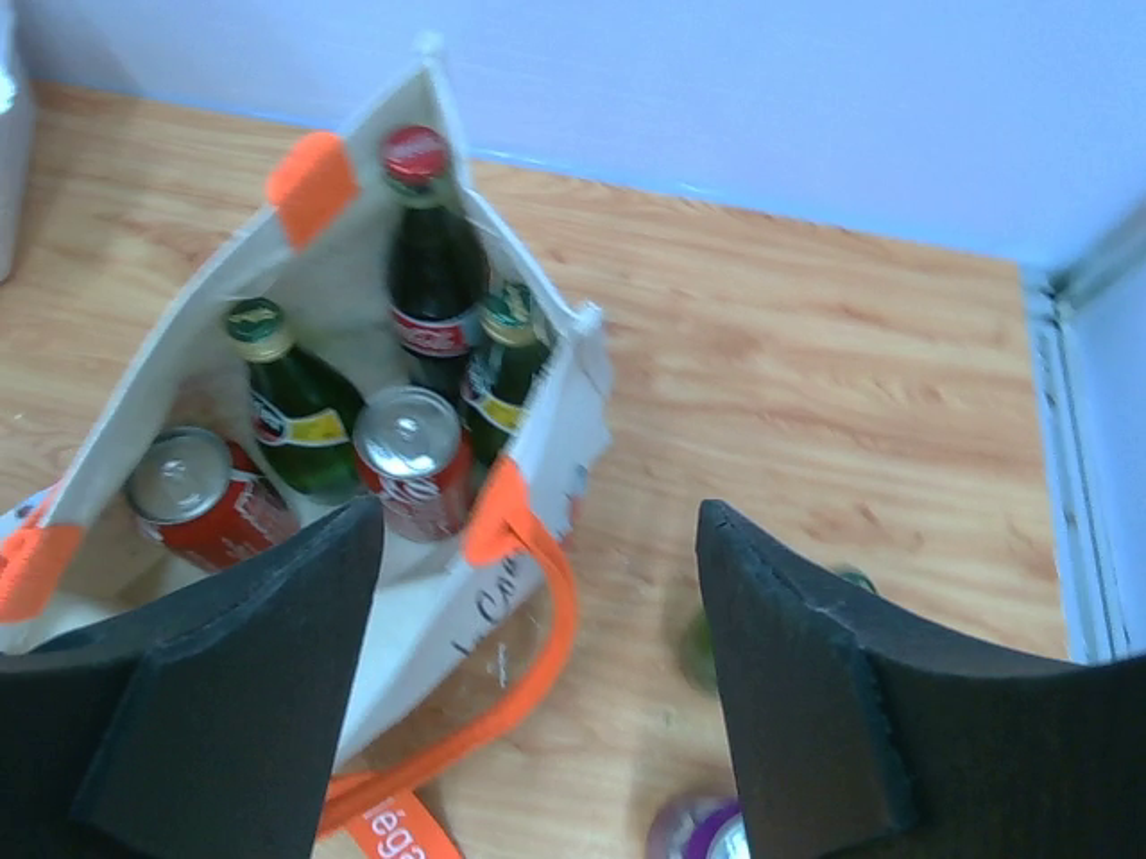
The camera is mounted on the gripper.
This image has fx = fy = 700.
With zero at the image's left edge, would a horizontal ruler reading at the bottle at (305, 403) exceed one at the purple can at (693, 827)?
No.
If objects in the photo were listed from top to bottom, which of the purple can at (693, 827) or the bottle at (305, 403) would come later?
The purple can.
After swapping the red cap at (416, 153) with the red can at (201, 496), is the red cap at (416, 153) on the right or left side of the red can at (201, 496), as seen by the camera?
Left.
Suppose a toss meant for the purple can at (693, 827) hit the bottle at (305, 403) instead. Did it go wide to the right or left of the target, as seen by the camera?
Left.
